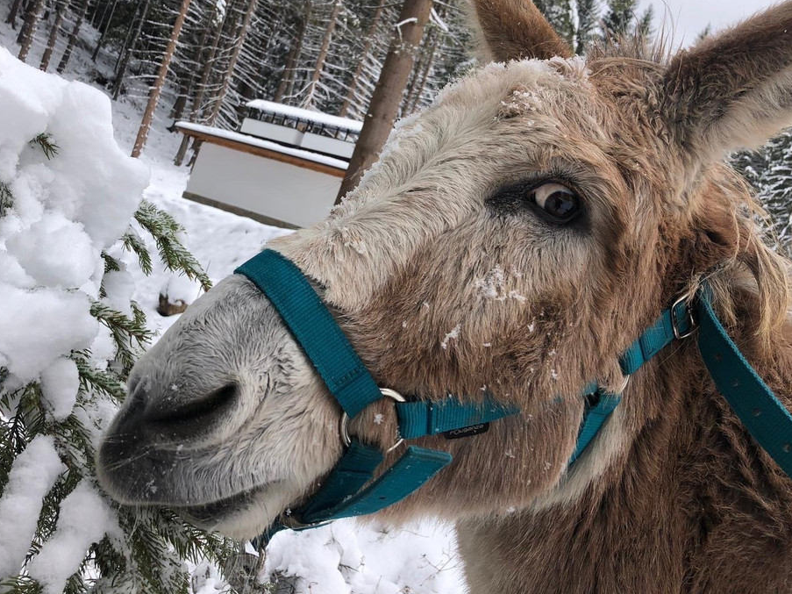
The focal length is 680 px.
The width across the metal ring on halter at (x=346, y=419) works out to 0.05 m.
In this image, the depth of the metal ring on halter at (x=346, y=419) is roughly 0.45 m.
